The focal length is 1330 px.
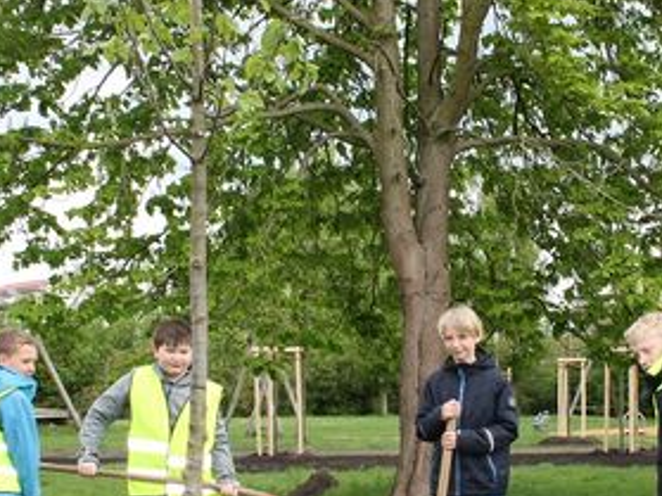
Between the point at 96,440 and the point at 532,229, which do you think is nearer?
the point at 96,440

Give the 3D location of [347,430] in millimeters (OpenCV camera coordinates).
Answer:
(436, 4809, 34877)

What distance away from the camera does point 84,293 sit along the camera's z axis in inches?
540

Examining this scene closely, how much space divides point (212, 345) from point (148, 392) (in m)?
11.9

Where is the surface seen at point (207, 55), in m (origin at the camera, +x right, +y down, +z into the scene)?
(-0.46, -0.71, 5.01)

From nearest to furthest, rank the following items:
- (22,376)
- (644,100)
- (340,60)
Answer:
(22,376) < (644,100) < (340,60)

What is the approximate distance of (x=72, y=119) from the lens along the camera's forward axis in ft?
45.8

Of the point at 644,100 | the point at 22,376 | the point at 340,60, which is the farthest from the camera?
the point at 340,60

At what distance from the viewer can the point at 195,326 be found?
194 inches

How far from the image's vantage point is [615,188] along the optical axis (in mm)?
13749

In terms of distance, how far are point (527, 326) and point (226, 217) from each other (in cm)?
370

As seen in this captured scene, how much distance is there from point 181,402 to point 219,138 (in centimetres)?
484

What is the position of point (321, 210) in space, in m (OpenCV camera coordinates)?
(-0.11, -0.45, 15.84)

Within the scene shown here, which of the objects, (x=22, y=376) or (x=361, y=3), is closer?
(x=22, y=376)

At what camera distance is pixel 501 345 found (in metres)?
27.7

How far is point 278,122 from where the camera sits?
15.0 meters

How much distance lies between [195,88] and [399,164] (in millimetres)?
9577

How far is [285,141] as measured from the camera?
15.3 meters

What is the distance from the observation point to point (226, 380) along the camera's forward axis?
2728 centimetres

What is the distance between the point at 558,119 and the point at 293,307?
3.59 m

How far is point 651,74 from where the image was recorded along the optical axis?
525 inches

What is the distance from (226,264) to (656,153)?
450 centimetres

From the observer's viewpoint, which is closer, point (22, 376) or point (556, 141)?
point (22, 376)
